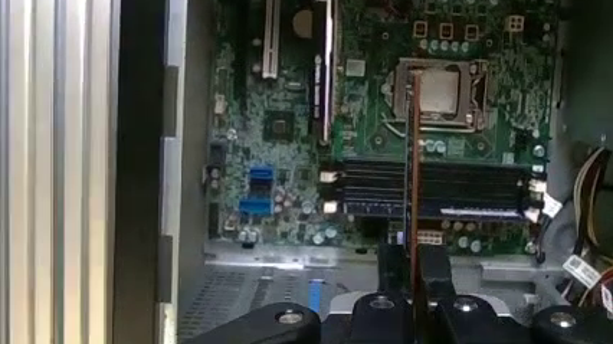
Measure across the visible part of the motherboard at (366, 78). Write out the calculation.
Real span ≈ 24.4 cm
Edge pixels: (213, 71), (552, 88)
Span in pixels = √((552 - 213)² + (88 - 71)²) = 339 px
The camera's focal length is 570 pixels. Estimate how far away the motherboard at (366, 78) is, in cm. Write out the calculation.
Distance from the camera = focal length × real span / span in pixels = 570 × 24.4 / 339 = 41.0 cm
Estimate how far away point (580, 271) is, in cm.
40.1
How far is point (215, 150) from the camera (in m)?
0.402
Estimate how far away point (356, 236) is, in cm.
41.6
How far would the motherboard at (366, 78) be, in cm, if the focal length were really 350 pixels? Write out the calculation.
Distance from the camera = focal length × real span / span in pixels = 350 × 24.4 / 339 = 25.2 cm
